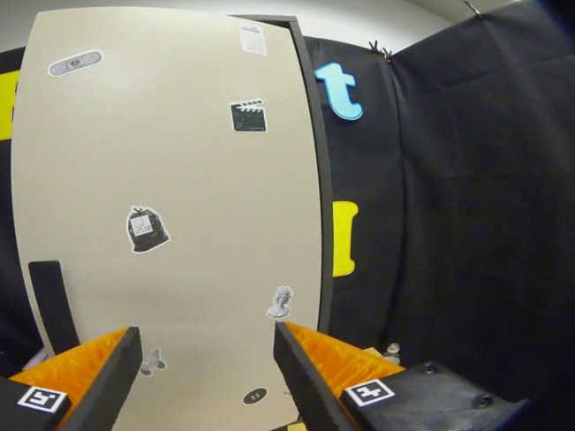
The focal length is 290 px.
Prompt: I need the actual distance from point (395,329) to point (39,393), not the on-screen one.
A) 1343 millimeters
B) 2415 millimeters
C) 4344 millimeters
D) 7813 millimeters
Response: A

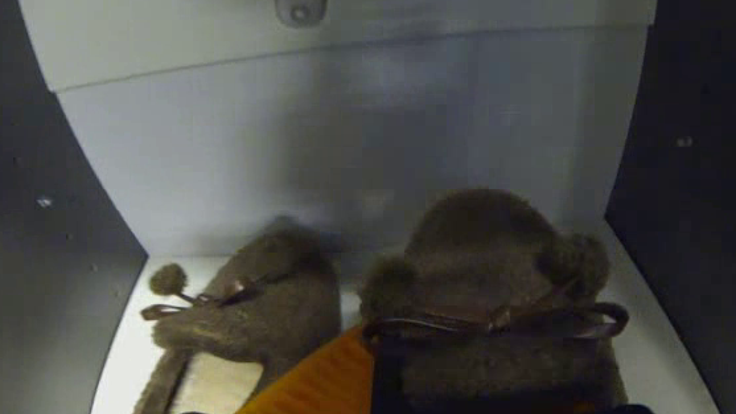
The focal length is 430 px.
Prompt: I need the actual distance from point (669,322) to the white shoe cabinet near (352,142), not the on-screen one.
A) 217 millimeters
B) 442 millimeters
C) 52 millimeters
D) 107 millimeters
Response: A

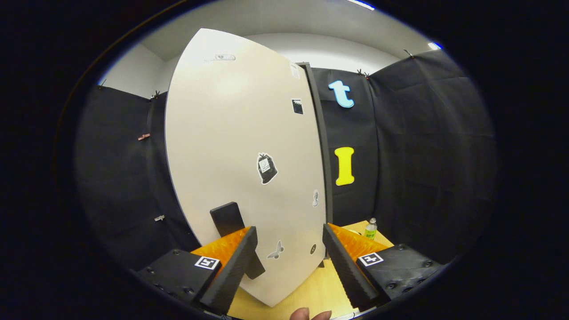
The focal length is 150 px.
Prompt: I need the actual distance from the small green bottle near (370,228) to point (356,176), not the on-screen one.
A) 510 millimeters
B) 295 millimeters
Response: A

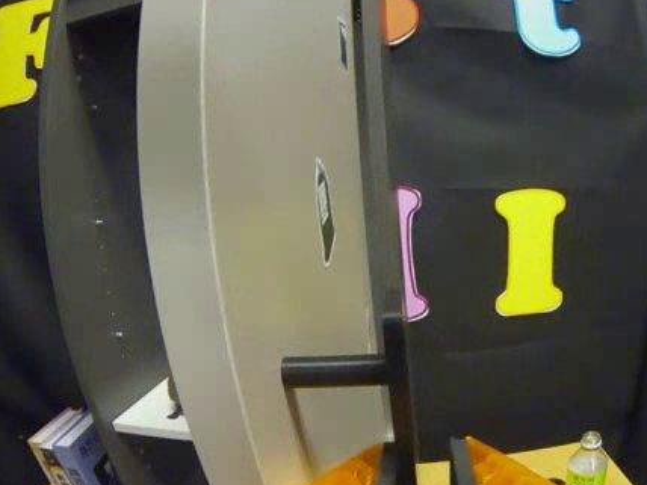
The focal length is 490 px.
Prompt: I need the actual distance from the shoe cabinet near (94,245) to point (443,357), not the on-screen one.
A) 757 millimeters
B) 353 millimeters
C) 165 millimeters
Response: A

